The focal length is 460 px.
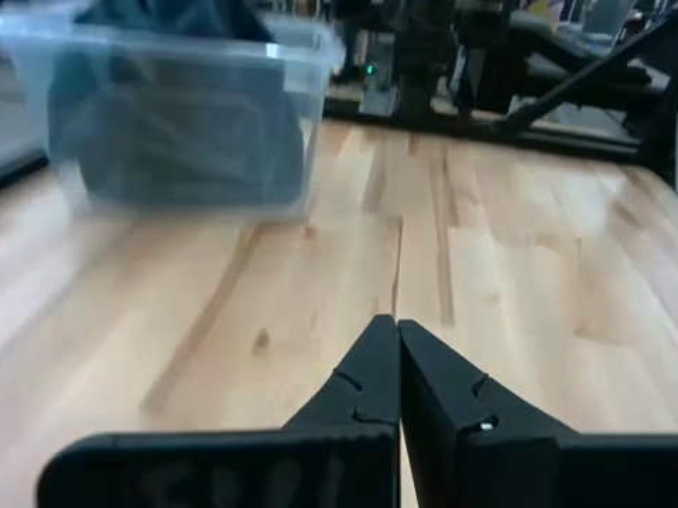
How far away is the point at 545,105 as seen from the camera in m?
0.663

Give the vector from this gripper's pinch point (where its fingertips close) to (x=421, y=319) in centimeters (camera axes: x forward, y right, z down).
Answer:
(23.3, 4.7, 2.9)

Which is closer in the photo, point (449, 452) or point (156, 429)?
point (449, 452)

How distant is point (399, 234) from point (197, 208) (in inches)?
7.71

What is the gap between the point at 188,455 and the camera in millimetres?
36

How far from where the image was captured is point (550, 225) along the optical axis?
1.636 ft

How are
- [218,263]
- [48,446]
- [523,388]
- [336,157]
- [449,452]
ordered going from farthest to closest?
[336,157]
[218,263]
[523,388]
[48,446]
[449,452]

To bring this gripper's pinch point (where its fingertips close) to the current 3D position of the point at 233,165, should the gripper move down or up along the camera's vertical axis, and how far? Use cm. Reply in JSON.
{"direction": "up", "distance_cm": 9.9}

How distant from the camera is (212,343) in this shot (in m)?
0.302

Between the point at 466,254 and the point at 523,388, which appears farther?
the point at 466,254

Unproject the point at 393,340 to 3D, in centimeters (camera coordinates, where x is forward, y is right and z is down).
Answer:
(9.0, 1.1, 1.7)

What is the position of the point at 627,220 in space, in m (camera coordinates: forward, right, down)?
(0.525, 0.343, -0.039)

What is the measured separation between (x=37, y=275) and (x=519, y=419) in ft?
1.239

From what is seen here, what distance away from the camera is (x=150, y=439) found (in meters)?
0.036

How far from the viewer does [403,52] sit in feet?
2.147

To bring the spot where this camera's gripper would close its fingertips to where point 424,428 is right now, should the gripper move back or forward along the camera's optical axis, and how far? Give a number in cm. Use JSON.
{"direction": "back", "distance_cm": 3.1}

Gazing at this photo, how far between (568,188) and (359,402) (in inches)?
24.42

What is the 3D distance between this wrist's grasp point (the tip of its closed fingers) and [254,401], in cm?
18.2

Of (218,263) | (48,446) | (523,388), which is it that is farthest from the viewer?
(218,263)

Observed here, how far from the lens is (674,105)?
2.123 ft

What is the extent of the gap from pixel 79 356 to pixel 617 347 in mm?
371

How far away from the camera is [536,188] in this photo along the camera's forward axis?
0.584m

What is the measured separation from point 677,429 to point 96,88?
466 millimetres

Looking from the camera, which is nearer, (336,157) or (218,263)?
(218,263)

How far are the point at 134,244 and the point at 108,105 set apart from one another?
0.369ft

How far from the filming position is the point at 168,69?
343 millimetres

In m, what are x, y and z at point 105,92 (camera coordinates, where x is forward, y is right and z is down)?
(0.356, -0.178, -0.123)
